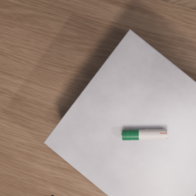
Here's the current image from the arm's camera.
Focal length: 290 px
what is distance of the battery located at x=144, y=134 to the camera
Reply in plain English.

The battery located at x=144, y=134 sits 27.5 cm from the camera.

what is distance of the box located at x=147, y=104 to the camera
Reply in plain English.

The box located at x=147, y=104 sits 28.1 cm from the camera.

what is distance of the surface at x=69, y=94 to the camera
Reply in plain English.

The surface at x=69, y=94 sits 36.7 cm from the camera.

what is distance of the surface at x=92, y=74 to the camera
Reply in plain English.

The surface at x=92, y=74 sits 35.7 cm from the camera.

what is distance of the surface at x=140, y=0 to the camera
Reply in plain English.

The surface at x=140, y=0 sits 33.1 cm from the camera.

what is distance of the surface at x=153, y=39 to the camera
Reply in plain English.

The surface at x=153, y=39 sits 33.4 cm from the camera.

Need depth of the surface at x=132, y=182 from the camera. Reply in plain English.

The camera depth at the surface at x=132, y=182 is 29.6 cm.

